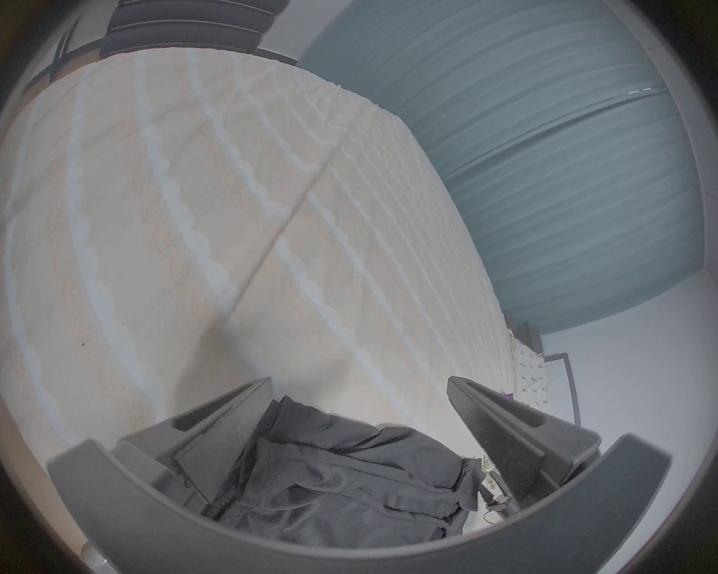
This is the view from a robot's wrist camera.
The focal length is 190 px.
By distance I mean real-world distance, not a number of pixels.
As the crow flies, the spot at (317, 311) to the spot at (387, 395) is 0.130 m.
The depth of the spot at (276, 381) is 0.132 m.
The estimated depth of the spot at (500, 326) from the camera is 0.969 m.
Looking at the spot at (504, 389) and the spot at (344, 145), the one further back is the spot at (504, 389).
